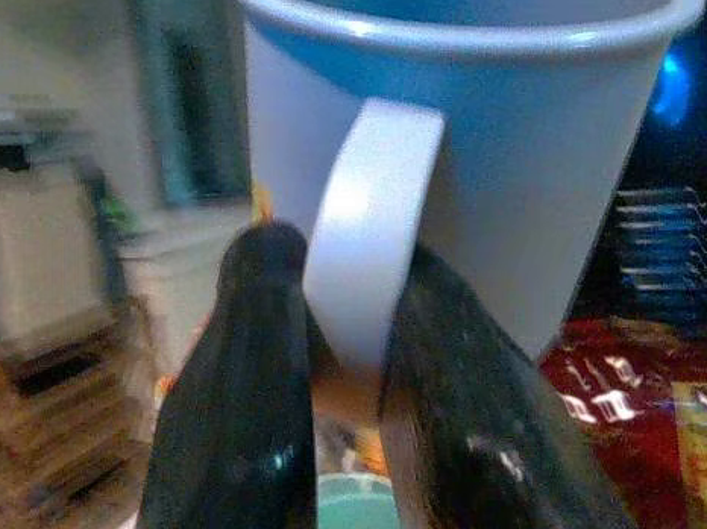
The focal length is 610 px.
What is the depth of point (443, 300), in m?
0.070
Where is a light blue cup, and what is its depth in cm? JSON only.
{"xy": [527, 37], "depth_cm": 8.3}
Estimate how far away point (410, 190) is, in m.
0.075
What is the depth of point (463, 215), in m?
0.100
